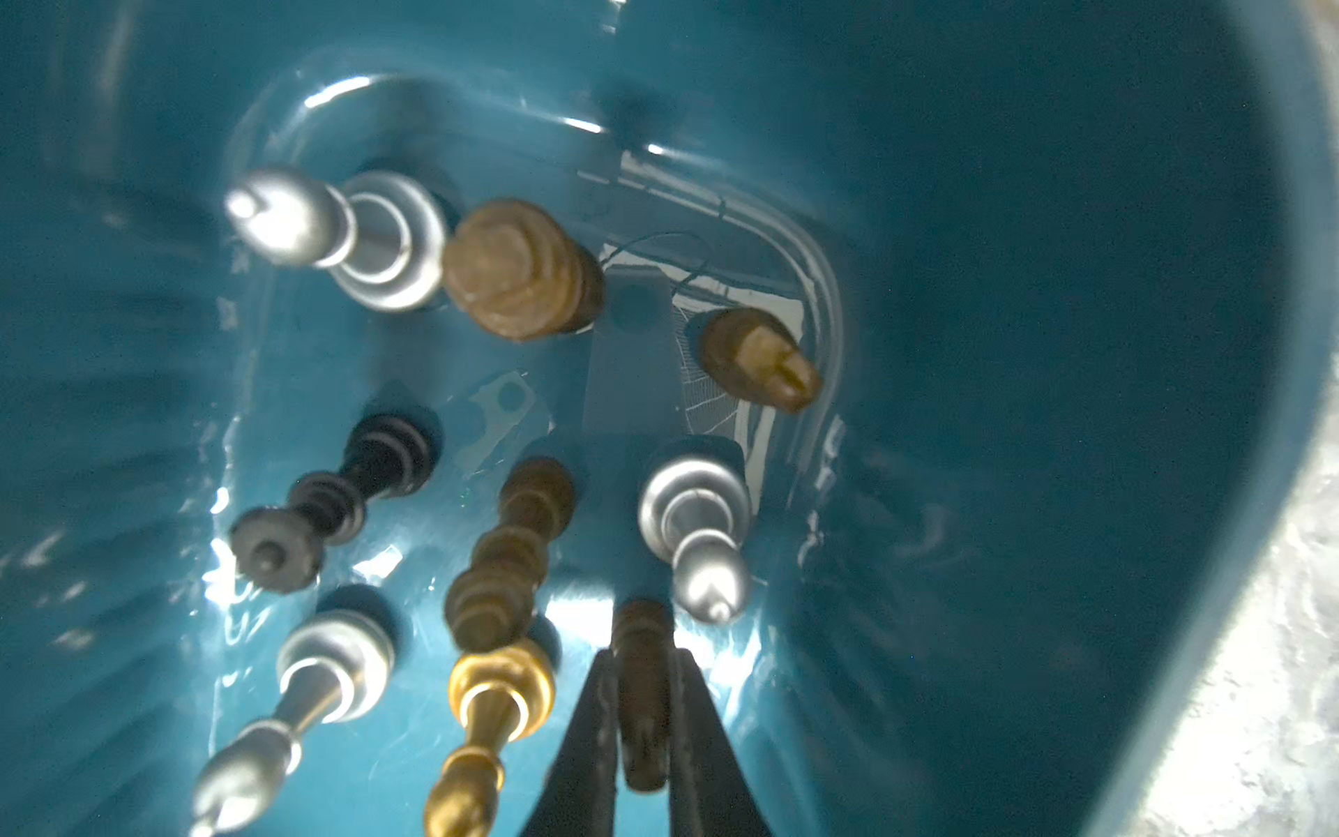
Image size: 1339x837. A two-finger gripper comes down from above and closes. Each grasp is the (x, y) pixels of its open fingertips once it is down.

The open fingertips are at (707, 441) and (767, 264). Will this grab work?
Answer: Yes

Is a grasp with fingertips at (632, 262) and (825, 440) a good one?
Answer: No

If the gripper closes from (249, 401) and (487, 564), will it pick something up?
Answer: No

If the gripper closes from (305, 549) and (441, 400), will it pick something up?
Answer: Yes

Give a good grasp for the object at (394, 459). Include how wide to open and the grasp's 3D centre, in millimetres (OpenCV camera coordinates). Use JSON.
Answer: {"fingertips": [[361, 400], [399, 549]], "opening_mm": 30, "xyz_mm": [-55, 13, 96]}

